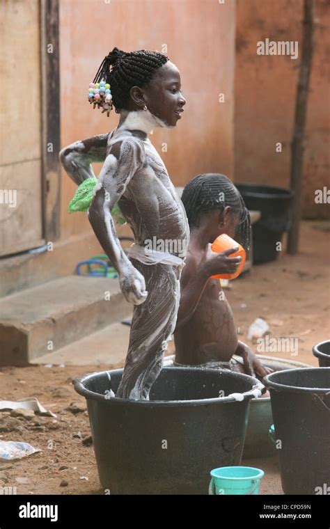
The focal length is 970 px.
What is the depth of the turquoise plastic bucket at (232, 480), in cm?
414.1
